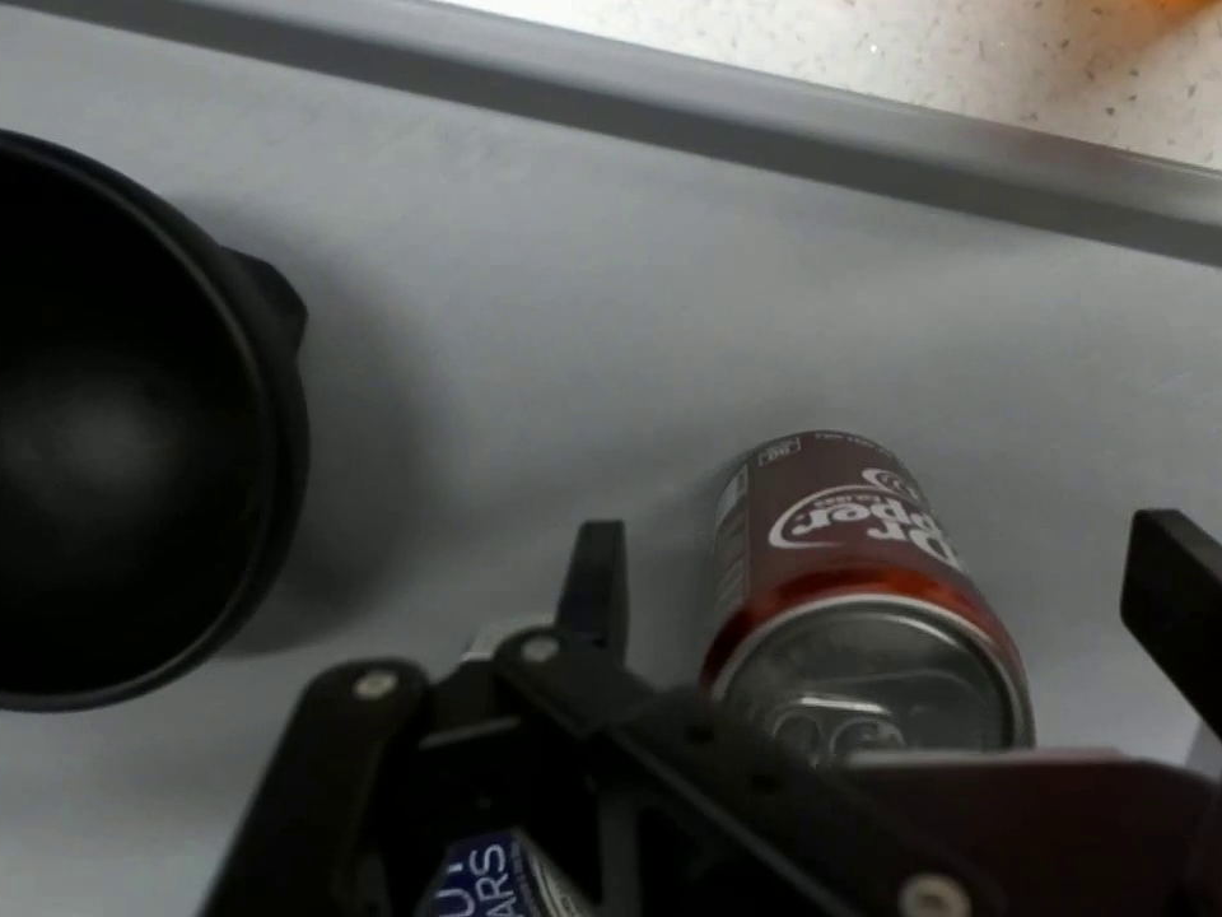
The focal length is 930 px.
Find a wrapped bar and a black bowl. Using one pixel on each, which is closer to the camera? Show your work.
Wrapped bar: pixel (489, 878), depth ≈ 26.1 cm
Black bowl: pixel (77, 428), depth ≈ 23.5 cm
Depths: 23.5 < 26.1
Closer: black bowl
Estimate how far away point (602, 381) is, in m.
0.244
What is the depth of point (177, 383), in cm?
23.5
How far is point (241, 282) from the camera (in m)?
0.190
